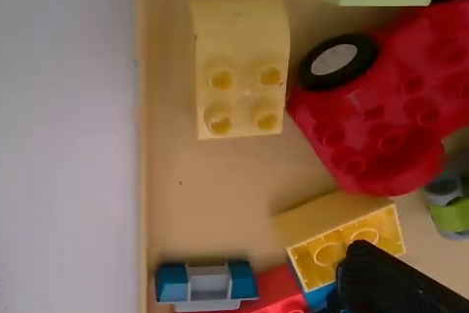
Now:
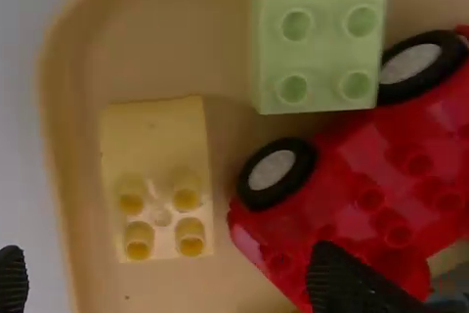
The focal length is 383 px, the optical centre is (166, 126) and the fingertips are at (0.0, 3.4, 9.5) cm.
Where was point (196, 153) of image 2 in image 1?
[278, 38]
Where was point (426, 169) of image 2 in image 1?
[461, 60]
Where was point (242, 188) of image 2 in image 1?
[304, 75]
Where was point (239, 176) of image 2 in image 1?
[301, 65]
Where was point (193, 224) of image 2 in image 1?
[271, 102]
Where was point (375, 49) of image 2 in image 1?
out of view
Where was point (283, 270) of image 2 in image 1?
[336, 144]
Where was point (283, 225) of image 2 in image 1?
[342, 105]
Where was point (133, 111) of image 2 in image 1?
[218, 2]
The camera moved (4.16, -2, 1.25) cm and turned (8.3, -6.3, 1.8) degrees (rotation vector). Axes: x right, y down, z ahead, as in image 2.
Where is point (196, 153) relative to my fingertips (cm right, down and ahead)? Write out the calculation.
In image 1: (278, 38)
Lens distortion: small
Corrected for the turn = (278, 38) rotated by (-8.3, 6.3, -1.8) degrees = (320, 89)
Parallax in x = 320 − 196 = 124 px
Pixels from centre = 320 − 166 = 154 px
Depth = (focal length × move right − pixels from centre × move ahead) ÷ parallax = (383 × 4.16 − 154 × 1.25) ÷ 124 = (1593.28 − 192.5) ÷ 124 = 1400.78 ÷ 124 = 11.3 cm
Right of the camera = (x − centre x) × depth ÷ focal length = (196 − 166) × 11.3 ÷ 383 = 0.9 cm
Down from the camera = (y − centre y) × depth ÷ focal length = (153 − 126) × 11.3 ÷ 383 = 0.8 cm
Offset = (right, down, depth) − fingertips = (0.9, 0.8, 11.3) − (0.0, 3.4, 9.5) = (0.9, -2.6, 1.8) cm
Would closing now pinch that exact spot? no
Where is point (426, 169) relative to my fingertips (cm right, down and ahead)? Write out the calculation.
In image 1: (461, 60)
Lens distortion: small
Corrected for the turn = (461, 60) rotated by (-8.3, 6.3, -1.8) degrees = (527, 102)
Parallax in x = 527 − 426 = 101 px
Pixels from centre = 527 − 166 = 361 px
Depth = (focal length × move right − pixels from centre × move ahead) ÷ parallax = (383 × 4.16 − 361 × 1.25) ÷ 101 = (1593.28 − 451.25) ÷ 101 = 1142.03 ÷ 101 = 11.3 cm
Right of the camera = (x − centre x) × depth ÷ focal length = (426 − 166) × 11.3 ÷ 383 = 7.7 cm
Down from the camera = (y − centre y) × depth ÷ focal length = (169 − 126) × 11.3 ÷ 383 = 1.3 cm
Offset = (right, down, depth) − fingertips = (7.7, 1.3, 11.3) − (0.0, 3.4, 9.5) = (7.7, -2.1, 1.8) cm
Would closing now pinch that exact spot? no
